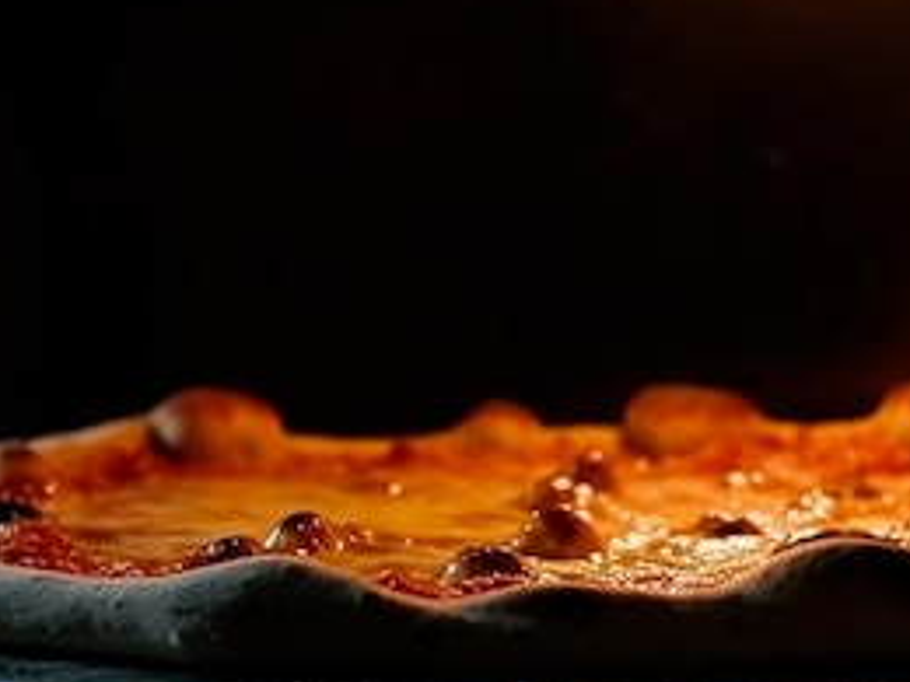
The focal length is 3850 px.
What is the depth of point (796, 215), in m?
1.104
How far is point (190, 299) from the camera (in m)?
1.143
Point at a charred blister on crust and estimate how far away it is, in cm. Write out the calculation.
Pixel: (684, 417)
Edge pixels: (621, 428), (757, 410)
Size in pixels = sqrt((757 - 621)^2 + (428 - 410)^2) = 137 px
Actual size ≈ 3.6 cm
Distance from the camera = focal length * actual size / size in pixels = 3850 * 3.6 / 137 = 101.2 cm
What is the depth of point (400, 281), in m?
1.136
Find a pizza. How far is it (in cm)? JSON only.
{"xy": [568, 536], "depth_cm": 83.5}
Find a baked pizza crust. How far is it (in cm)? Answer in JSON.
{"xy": [554, 617], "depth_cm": 71.7}
